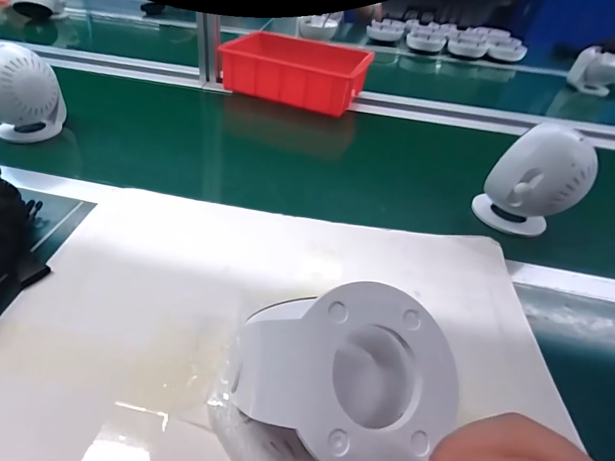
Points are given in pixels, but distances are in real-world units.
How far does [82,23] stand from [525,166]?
1.331 metres

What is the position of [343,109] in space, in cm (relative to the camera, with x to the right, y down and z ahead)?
(6.7, -24.2, 73.2)

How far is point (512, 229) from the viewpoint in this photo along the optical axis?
51.4 cm

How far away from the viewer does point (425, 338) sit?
0.200 metres

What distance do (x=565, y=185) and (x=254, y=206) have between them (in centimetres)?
60.6

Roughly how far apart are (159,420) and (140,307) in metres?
0.119

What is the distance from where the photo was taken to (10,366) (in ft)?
0.900

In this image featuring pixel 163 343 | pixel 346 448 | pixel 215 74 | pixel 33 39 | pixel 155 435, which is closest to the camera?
pixel 346 448

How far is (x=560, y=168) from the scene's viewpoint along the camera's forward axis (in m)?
0.441

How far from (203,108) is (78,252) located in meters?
0.553

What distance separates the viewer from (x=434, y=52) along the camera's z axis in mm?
1156

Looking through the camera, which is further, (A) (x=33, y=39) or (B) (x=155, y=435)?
(A) (x=33, y=39)

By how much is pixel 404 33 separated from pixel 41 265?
1239 mm

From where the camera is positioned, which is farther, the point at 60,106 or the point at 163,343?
the point at 60,106

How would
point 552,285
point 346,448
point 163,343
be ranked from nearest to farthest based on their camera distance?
point 346,448 → point 163,343 → point 552,285

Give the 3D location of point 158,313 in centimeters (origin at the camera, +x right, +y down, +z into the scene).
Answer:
(-14.8, 8.1, 34.1)

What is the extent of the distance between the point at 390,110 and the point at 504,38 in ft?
2.402

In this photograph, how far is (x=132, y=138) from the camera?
0.754 meters

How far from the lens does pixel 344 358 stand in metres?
0.191

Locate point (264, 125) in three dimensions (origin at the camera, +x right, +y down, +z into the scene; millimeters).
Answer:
(-100, -235, 806)

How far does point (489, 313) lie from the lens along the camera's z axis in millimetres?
387

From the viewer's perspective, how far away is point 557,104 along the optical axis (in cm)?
108.9

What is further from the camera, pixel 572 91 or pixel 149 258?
pixel 572 91
